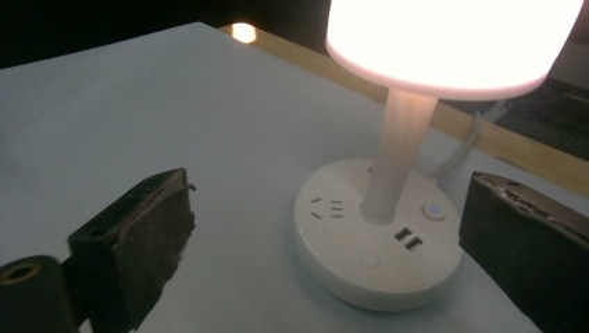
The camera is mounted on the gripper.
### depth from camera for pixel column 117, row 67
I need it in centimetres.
about 42.2 centimetres

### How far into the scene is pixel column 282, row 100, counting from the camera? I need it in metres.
about 0.371 metres

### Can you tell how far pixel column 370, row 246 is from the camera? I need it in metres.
about 0.190 metres

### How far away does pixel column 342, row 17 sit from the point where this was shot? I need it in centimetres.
about 12.2 centimetres

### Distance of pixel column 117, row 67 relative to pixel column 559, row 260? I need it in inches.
about 19.5 inches

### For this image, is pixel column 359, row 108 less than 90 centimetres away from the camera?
yes

